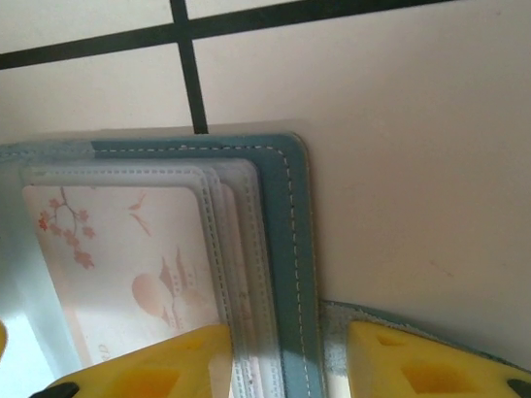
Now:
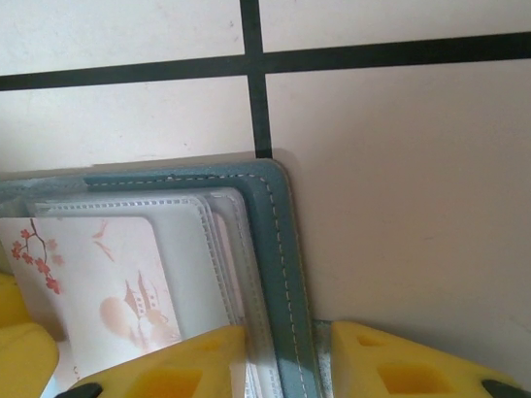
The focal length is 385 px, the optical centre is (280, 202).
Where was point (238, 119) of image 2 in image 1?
[173, 85]
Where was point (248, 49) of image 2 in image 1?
[176, 17]
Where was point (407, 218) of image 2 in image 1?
[328, 169]
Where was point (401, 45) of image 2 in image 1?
[305, 1]
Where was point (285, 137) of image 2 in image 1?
[216, 98]
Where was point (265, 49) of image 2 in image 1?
[190, 16]
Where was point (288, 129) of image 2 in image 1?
[217, 91]
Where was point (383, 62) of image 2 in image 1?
[292, 19]
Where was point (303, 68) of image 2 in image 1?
[224, 31]
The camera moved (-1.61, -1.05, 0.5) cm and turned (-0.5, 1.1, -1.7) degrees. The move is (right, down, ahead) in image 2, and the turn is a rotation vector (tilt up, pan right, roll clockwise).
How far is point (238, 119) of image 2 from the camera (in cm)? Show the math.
Match in image 1: (173, 85)
Lens distortion: small
Corrected for the turn = (173, 85) rotated by (0.5, -1.1, 1.7) degrees = (168, 77)
Disparity in x = 168 − 238 = -70 px
Pixels from centre = 168 − 280 = -112 px
Depth = (focal length × move right − pixels from centre × move ahead) ÷ disparity = (385 × (-1.61) − (-112) × 0.5) ÷ (-70) = (-619.85 − (-56)) ÷ (-70) = -563.85 ÷ (-70) = 8.1 cm
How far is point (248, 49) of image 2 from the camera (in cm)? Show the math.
Match in image 1: (176, 17)
Lens distortion: small
Corrected for the turn = (176, 17) rotated by (0.5, -1.1, 1.7) degrees = (173, 9)
Disparity in x = 173 − 248 = -75 px
Pixels from centre = 173 − 280 = -107 px
Depth = (focal length × move right − pixels from centre × move ahead) ÷ disparity = (385 × (-1.61) − (-107) × 0.5) ÷ (-75) = (-619.85 − (-53.5)) ÷ (-75) = -566.35 ÷ (-75) = 7.6 cm
